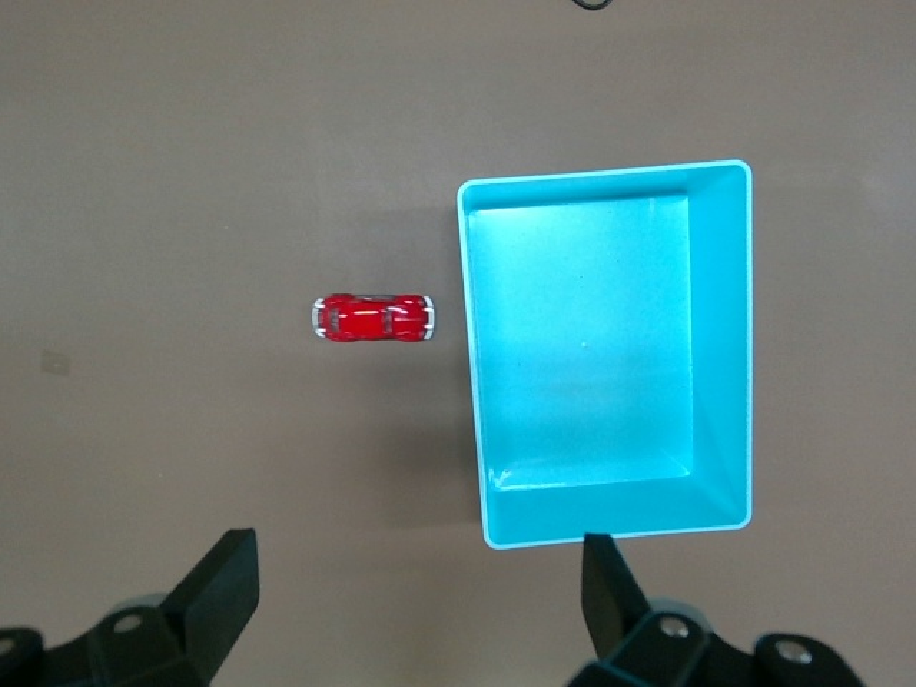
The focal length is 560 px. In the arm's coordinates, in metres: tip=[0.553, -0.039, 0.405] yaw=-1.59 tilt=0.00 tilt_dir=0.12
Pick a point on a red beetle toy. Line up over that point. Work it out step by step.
Red beetle toy: at (372, 318)
Going straight down, the gripper lands at: (447, 358)
Gap right in the image ~ -0.066 m
Gap up in the image ~ 0.046 m
Image right, in the arm's axes = (cos(yaw), sin(yaw)) = (cos(-1.59), sin(-1.59)) = (-0.019, -1.000)
Image up, in the arm's axes = (-sin(yaw), cos(yaw)) = (1.000, -0.019)
Move = gap right * image right + gap up * image up = -0.066 * (-0.019, -1.000) + 0.046 * (1.000, -0.019) = (0.047, 0.065) m
Goal = tip + move = (0.553, -0.039) + (0.047, 0.065) = (0.600, 0.026) m
Distance to move = sqrt(0.047**2 + 0.065**2) = 0.080 m
Lined up before the move (within 0.02 m)? 0.080 >= 0.02, so no
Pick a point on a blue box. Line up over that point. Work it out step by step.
Blue box: at (723, 344)
Going straight down, the gripper lands at: (447, 358)
Gap right in the image ~ 0.254 m
Gap up in the image ~ 0.020 m
Image right, in the arm's axes = (cos(yaw), sin(yaw)) = (cos(-1.59), sin(-1.59)) = (-0.019, -1.000)
Image up, in the arm's axes = (-sin(yaw), cos(yaw)) = (1.000, -0.019)
Move = gap right * image right + gap up * image up = 0.254 * (-0.019, -1.000) + 0.020 * (1.000, -0.019) = (0.015, -0.254) m
Goal = tip + move = (0.553, -0.039) + (0.015, -0.254) = (0.568, -0.293) m
Distance to move = sqrt(0.015**2 + (-0.254)**2) = 0.254 m
Lined up before the move (within 0.02 m)? 0.254 >= 0.02, so no
